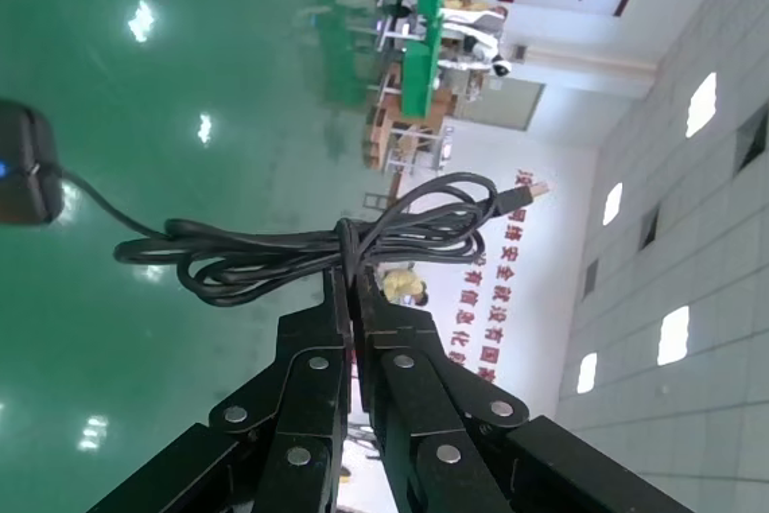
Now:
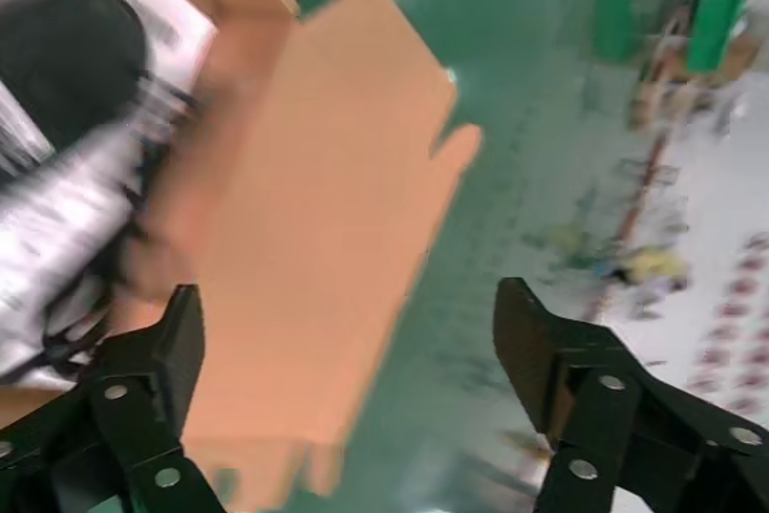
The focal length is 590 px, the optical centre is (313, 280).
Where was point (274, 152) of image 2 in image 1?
out of view
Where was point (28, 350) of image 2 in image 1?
out of view
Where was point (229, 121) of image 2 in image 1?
out of view
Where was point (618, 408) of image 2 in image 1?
on the gripper
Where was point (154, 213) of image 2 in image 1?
out of view
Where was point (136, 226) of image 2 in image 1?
out of view
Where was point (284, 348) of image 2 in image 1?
out of view
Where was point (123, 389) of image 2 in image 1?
on the gripper
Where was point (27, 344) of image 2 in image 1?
out of view
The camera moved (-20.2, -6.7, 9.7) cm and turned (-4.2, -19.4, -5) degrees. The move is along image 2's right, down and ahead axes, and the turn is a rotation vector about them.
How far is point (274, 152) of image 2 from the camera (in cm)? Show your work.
In image 1: out of view, so can't triangulate
Depth by eye ≈ 31.1 cm
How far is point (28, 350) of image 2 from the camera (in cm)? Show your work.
In image 1: out of view, so can't triangulate
Depth by eye ≈ 29.0 cm
